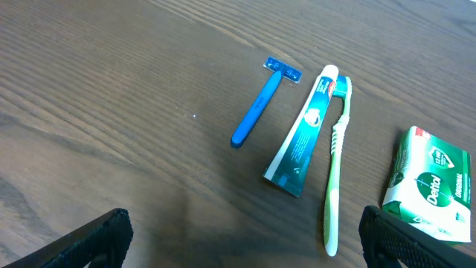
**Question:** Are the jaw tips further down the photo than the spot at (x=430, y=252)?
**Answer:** no

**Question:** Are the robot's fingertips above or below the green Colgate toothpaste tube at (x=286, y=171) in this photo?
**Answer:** below

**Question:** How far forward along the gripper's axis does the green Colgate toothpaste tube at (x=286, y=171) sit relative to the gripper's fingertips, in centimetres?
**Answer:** 9.4 centimetres

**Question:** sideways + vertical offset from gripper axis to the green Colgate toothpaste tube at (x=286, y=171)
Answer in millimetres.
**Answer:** right by 39 millimetres, down by 42 millimetres

